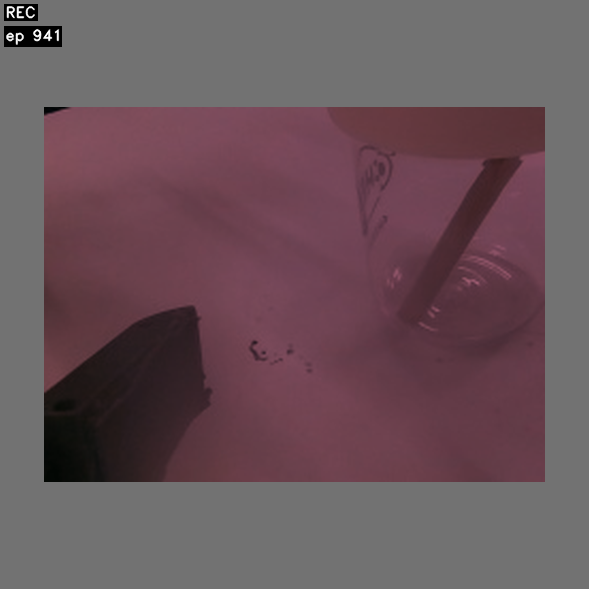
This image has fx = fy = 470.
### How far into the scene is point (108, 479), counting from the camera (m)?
0.065 meters.

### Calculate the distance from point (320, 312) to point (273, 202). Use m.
0.098 meters.

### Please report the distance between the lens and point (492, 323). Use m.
0.171 meters.

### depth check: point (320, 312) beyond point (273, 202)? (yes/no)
No.

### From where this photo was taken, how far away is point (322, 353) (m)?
0.184 meters.

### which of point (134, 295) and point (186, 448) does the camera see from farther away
Point (134, 295).

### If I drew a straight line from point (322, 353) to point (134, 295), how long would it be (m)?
0.100 meters.

